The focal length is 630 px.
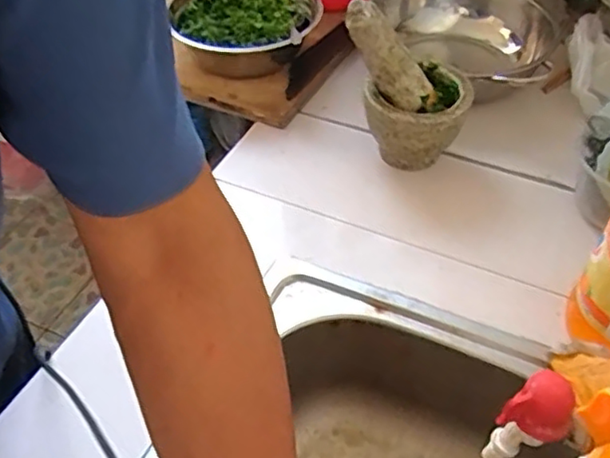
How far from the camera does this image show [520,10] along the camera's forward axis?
87.2 cm

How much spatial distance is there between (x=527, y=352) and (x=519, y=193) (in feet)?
0.773

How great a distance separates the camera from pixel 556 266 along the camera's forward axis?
651mm

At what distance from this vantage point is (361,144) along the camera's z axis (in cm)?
79.2

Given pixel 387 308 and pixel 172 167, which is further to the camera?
pixel 387 308

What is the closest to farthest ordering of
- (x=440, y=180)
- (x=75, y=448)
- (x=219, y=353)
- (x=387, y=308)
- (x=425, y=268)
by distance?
(x=219, y=353)
(x=75, y=448)
(x=387, y=308)
(x=425, y=268)
(x=440, y=180)

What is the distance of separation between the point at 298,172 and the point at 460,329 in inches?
11.09

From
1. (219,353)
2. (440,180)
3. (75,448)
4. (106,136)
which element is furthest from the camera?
(440,180)

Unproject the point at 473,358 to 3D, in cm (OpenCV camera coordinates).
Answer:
(15.7, 12.0, 58.2)

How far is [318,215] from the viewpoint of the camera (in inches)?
28.35

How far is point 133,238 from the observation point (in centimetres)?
31.6

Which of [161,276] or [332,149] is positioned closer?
[161,276]

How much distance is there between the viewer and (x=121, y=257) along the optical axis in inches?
12.66

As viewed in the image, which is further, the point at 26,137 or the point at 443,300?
the point at 443,300

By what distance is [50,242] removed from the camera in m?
1.626

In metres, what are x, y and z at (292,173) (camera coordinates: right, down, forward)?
(-0.015, -0.067, 0.759)

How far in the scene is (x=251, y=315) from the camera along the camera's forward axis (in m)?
0.329

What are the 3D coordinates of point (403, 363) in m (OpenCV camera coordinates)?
(0.098, 0.133, 0.626)

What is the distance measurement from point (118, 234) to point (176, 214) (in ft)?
0.097

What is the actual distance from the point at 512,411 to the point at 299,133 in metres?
0.463

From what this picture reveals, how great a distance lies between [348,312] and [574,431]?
22.8 cm

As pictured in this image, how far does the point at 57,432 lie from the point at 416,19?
2.246 feet

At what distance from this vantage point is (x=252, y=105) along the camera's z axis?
810 mm
